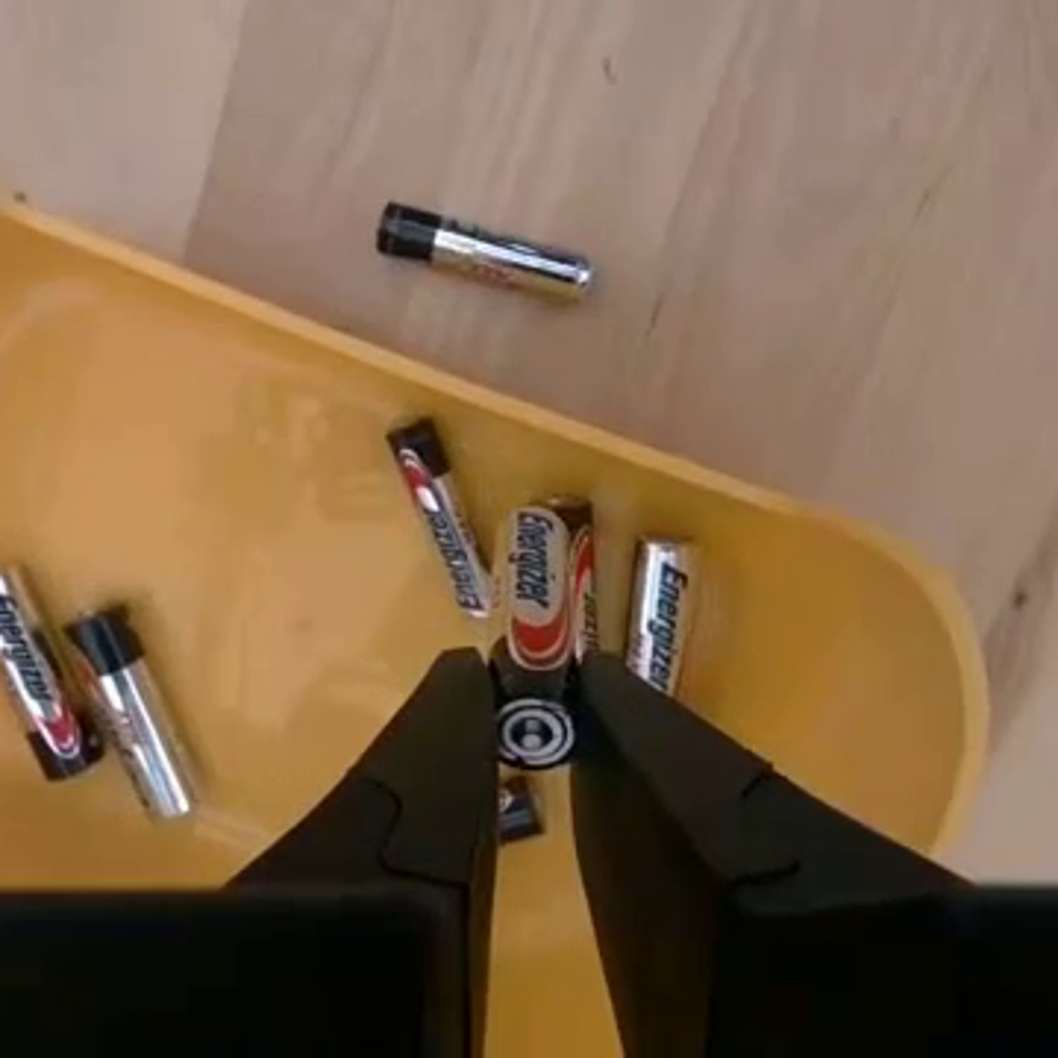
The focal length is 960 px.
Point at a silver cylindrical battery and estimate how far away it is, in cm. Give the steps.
Pixel: (130, 706)
Edges: (94, 615), (174, 817)
Apparent size = √((174 - 94)² + (817 - 615)²) = 217 px
Real size ≈ 5.0 cm
Distance = focal length · real size / apparent size = 960 · 5.0 / 217 = 22.1 cm
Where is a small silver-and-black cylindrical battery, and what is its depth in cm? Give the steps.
Pixel: (418, 236)
Edges: (381, 225), (588, 281)
Apparent size = √((588 - 381)² + (281 - 225)²) = 214 px
Real size ≈ 4.2 cm
Distance = focal length · real size / apparent size = 960 · 4.2 / 214 = 18.8 cm
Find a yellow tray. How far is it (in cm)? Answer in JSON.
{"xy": [27, 398], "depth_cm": 20.6}
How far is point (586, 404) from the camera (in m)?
0.202
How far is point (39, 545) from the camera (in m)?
0.212
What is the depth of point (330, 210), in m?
0.196
